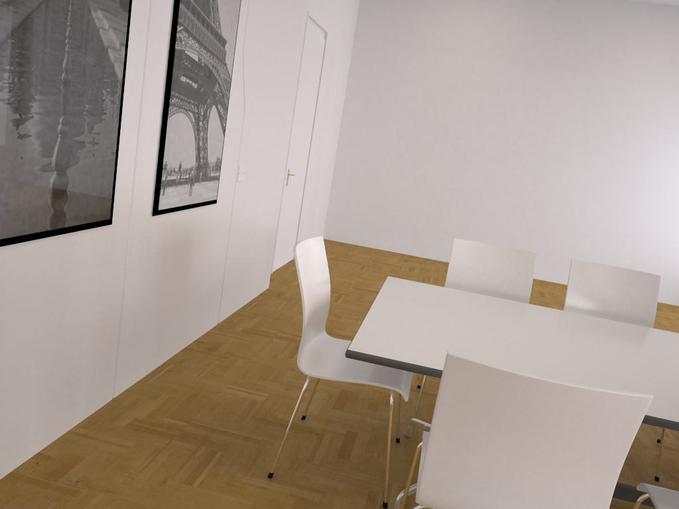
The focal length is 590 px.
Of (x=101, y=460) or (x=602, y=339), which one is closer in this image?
(x=101, y=460)

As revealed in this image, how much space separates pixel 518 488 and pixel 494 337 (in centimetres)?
87

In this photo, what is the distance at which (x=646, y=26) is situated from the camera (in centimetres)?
696

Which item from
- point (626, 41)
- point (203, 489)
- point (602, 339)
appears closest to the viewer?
point (203, 489)

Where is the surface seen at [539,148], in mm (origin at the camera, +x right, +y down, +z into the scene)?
(2511, -1174, 7384)

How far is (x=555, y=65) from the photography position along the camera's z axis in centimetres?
721

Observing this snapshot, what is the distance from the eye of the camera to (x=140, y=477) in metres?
2.26

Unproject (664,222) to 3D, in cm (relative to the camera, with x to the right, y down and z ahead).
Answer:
(399, -24, 723)

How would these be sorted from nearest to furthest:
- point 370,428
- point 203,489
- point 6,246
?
point 6,246, point 203,489, point 370,428

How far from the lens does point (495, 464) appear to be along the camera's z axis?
1.49m

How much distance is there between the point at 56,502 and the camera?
2049 millimetres

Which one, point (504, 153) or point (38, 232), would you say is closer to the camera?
point (38, 232)

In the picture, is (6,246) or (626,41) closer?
(6,246)

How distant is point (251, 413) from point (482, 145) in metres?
5.55

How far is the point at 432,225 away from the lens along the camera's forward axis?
777 cm

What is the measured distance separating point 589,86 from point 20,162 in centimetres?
687

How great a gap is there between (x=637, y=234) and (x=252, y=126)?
17.9 ft

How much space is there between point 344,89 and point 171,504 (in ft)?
20.6

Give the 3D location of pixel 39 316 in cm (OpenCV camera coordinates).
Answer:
(-111, 27, 217)

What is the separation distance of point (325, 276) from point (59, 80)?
4.37 ft

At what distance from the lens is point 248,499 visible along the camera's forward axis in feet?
7.32

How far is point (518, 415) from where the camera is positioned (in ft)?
4.66

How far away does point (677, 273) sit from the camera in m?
7.29
